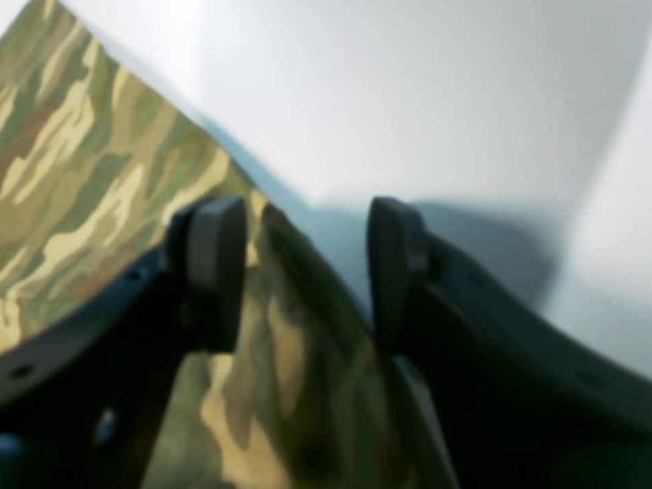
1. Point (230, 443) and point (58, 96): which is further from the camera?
Point (58, 96), by depth.
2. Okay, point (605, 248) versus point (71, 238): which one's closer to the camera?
Should be point (605, 248).
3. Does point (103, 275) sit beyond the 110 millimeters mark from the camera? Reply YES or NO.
YES.
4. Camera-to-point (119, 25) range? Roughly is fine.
That's 181 millimeters.
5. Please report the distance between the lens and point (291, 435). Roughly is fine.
About 104 millimeters.
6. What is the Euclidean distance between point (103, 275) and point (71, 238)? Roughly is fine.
They're about 30 millimeters apart.
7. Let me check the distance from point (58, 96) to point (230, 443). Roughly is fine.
Around 189 millimeters.
